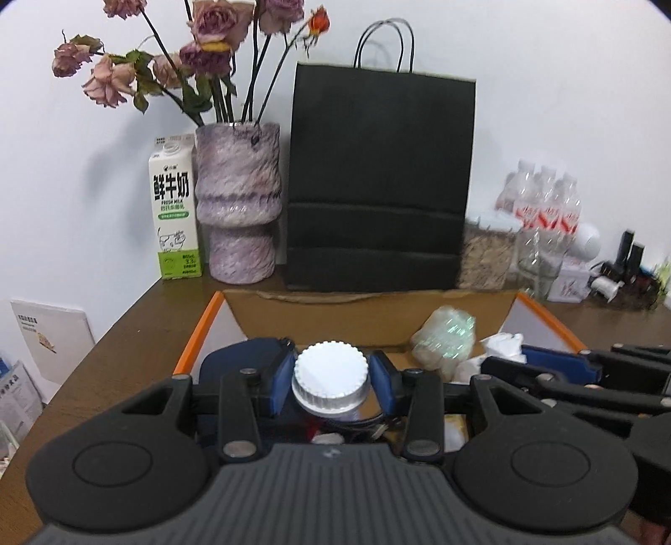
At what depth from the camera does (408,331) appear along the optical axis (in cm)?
32.8

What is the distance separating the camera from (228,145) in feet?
1.23

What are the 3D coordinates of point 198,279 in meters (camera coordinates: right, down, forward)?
(-0.221, -0.001, 0.485)

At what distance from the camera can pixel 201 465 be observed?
1.99 inches

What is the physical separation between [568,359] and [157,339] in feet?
1.30

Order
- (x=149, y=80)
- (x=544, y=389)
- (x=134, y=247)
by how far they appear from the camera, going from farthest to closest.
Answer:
(x=134, y=247) > (x=149, y=80) > (x=544, y=389)

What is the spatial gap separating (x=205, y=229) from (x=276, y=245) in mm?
122

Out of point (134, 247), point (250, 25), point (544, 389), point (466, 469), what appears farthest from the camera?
point (134, 247)

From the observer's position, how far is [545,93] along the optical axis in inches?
16.82

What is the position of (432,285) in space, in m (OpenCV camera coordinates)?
(0.154, 0.008, 0.469)

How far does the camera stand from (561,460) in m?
0.04

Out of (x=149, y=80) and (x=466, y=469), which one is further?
(x=149, y=80)

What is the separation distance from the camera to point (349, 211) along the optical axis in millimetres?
428

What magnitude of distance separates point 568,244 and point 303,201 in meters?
0.53

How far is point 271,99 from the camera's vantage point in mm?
456

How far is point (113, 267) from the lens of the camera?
585 millimetres

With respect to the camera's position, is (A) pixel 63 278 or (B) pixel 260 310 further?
(A) pixel 63 278

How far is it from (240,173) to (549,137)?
0.58m

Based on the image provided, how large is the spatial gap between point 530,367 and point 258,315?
0.809 feet

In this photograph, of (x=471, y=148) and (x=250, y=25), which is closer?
(x=250, y=25)

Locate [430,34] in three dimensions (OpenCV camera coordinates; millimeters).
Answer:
(170, -428, 401)

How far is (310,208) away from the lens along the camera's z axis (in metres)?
0.42

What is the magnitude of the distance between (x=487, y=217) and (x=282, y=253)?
340 mm
